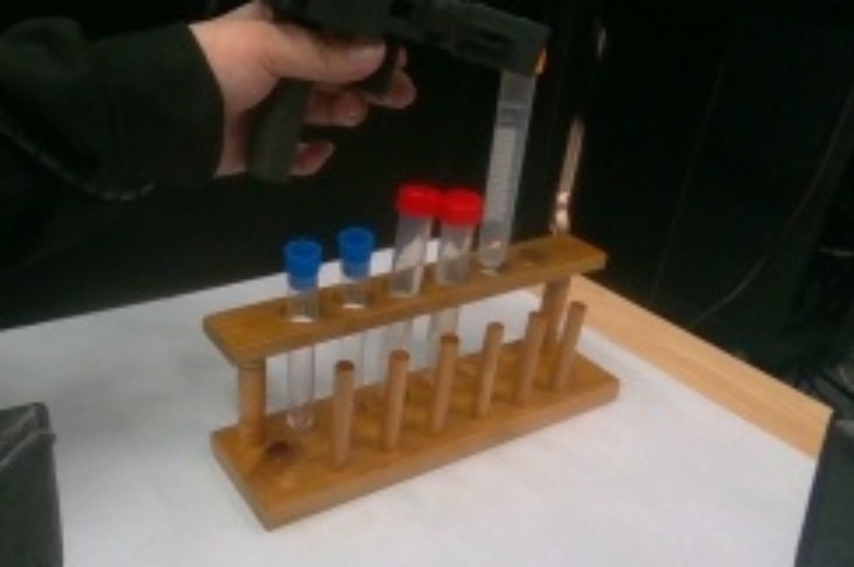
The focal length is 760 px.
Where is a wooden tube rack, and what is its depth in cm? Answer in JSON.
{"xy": [404, 425], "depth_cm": 41.2}
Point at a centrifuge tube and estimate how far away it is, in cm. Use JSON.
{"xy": [302, 253], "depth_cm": 34.5}
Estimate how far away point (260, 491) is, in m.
0.366
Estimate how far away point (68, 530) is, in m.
0.359
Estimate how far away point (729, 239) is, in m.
1.434
